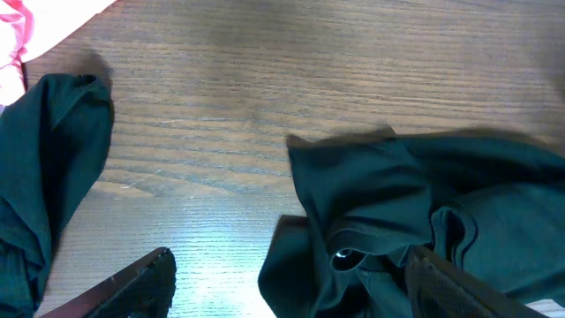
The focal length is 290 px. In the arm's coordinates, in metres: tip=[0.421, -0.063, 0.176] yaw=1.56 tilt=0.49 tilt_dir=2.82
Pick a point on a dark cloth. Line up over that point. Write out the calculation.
Dark cloth: pixel (56, 124)
Where the gripper would land: (252, 195)
Offset right in the image: about -0.145 m
Offset up in the image: about 0.058 m
Image right, in the arm's axes = (cos(yaw), sin(yaw)) = (cos(1.56), sin(1.56)) = (0.011, 1.000)
Image up, in the arm's axes = (-sin(yaw), cos(yaw)) = (-1.000, 0.011)
Move = offset right * image right + offset up * image up = -0.145 * (0.011, 1.000) + 0.058 * (-1.000, 0.011) = (-0.060, -0.144) m
New position = tip + move = (0.421, -0.063) + (-0.060, -0.144) = (0.361, -0.207) m
Length of the move = sqrt((-0.060)^2 + (-0.144)^2) = 0.156 m
Already lined up (within 0.02 m)? 0.156 >= 0.02, so no
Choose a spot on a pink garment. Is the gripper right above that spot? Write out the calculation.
Pink garment: pixel (38, 21)
Where the gripper would land: (252, 195)
Offset right in the image: about -0.181 m
Offset up in the image: about 0.149 m
Image right, in the arm's axes = (cos(yaw), sin(yaw)) = (cos(1.56), sin(1.56)) = (0.011, 1.000)
Image up, in the arm's axes = (-sin(yaw), cos(yaw)) = (-1.000, 0.011)
Move = offset right * image right + offset up * image up = -0.181 * (0.011, 1.000) + 0.149 * (-1.000, 0.011) = (-0.151, -0.179) m
New position = tip + move = (0.421, -0.063) + (-0.151, -0.179) = (0.270, -0.242) m
Length of the move = sqrt((-0.151)^2 + (-0.179)^2) = 0.234 m
Lined up (within 0.02 m)? 0.234 >= 0.02, so no
